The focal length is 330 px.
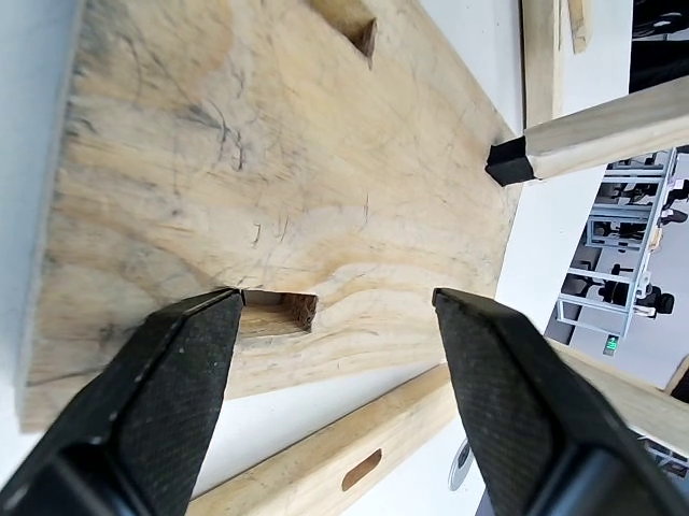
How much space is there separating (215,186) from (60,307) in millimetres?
41

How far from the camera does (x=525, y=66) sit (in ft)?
0.72

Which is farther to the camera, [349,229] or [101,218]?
[349,229]

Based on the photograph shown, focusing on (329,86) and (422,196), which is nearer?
(329,86)

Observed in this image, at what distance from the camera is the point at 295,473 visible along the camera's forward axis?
5.10 inches

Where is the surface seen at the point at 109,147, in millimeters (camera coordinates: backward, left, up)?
(-65, 46, 26)

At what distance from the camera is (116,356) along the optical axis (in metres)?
0.06

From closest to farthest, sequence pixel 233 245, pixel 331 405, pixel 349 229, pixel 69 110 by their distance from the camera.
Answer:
pixel 69 110 → pixel 233 245 → pixel 349 229 → pixel 331 405

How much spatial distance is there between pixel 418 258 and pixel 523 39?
0.18 m

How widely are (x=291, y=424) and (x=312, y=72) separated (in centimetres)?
12.9

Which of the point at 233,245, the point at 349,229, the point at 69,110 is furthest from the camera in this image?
the point at 349,229

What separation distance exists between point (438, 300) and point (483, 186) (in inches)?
4.69

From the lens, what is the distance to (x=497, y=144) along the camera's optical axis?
18.5cm

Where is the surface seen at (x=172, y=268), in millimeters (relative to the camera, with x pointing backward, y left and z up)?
(-79, 41, 2)

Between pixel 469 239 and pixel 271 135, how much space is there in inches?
5.33

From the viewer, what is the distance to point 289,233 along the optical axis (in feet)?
0.32

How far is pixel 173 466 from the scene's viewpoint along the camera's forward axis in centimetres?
6.4

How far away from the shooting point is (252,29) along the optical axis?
0.249 ft

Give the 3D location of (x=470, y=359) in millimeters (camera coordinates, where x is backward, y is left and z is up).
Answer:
(-77, -30, -19)

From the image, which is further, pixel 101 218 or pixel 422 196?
pixel 422 196

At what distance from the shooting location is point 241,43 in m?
0.07

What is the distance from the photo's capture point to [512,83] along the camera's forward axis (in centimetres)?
21.3

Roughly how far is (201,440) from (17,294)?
0.06 meters
